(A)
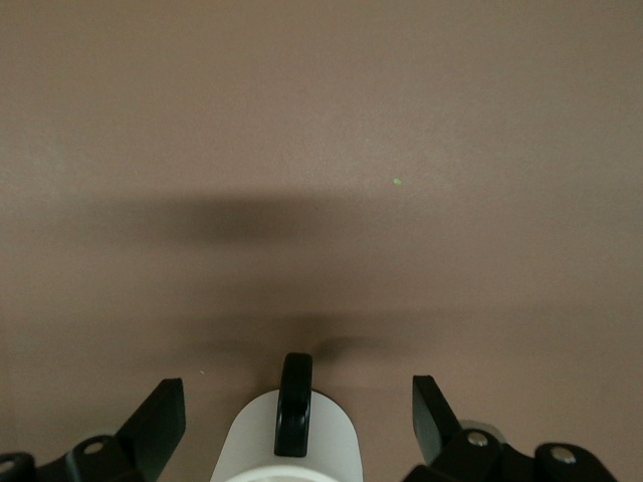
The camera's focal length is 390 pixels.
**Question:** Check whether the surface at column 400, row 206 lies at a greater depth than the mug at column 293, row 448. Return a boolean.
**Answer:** true

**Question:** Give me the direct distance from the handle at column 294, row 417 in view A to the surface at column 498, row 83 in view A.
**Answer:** The distance separating the handle at column 294, row 417 in view A and the surface at column 498, row 83 in view A is roughly 22.6 cm.

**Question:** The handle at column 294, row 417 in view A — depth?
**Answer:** The handle at column 294, row 417 in view A lies at roughly 19.4 cm from the camera.

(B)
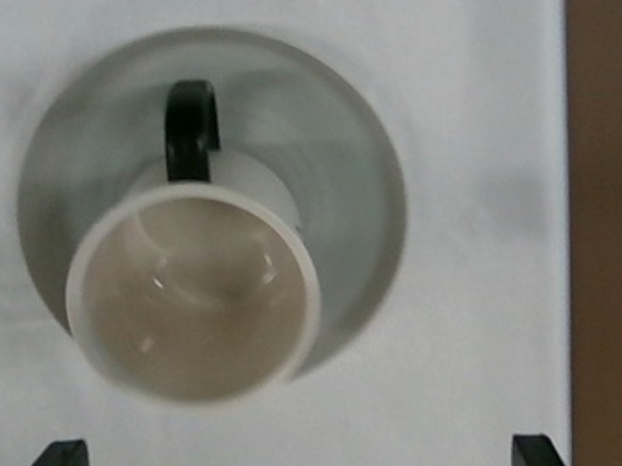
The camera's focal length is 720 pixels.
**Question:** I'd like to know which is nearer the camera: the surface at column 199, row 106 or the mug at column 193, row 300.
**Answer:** Comparing the surface at column 199, row 106 and the mug at column 193, row 300, the smaller distance from the camera belongs to the surface at column 199, row 106.

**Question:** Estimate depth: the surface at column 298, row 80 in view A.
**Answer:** The camera's distance to the surface at column 298, row 80 in view A comes out to 23.6 cm.

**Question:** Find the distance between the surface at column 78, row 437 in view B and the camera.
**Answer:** The depth at the surface at column 78, row 437 in view B is 38.9 cm.

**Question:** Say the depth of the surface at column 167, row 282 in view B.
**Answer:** The camera is separated from the surface at column 167, row 282 in view B by 35.3 cm.

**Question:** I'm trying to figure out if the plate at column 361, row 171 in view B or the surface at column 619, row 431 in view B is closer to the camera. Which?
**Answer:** In the comparison between the plate at column 361, row 171 in view B and the surface at column 619, row 431 in view B, the closer to the camera is the plate at column 361, row 171 in view B.

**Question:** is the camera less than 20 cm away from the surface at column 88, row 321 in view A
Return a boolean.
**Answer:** false

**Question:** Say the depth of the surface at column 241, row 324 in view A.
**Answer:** The range from the camera to the surface at column 241, row 324 in view A is 25.5 cm.

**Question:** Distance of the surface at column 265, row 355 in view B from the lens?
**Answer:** The estimated depth of the surface at column 265, row 355 in view B from the camera is 30.8 cm.

